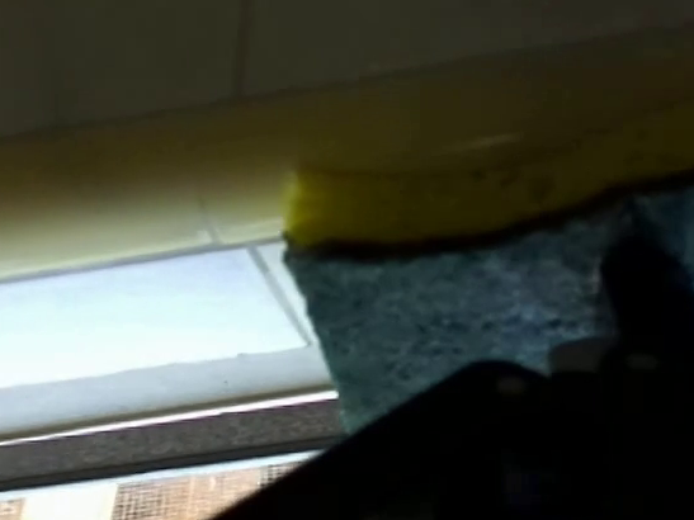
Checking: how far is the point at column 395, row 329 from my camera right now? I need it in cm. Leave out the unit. 17.4
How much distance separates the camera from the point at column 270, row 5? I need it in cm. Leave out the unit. 19.1
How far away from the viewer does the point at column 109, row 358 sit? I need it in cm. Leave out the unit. 22.2
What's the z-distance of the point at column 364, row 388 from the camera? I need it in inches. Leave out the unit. 7.3
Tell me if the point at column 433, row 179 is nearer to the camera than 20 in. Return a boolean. true
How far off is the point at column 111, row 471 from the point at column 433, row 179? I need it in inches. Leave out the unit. 8.8
